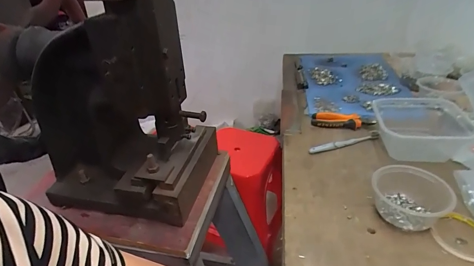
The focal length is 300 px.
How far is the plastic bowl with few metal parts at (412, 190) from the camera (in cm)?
48.7
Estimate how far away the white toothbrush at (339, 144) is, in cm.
68.1
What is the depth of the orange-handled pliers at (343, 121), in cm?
75.3
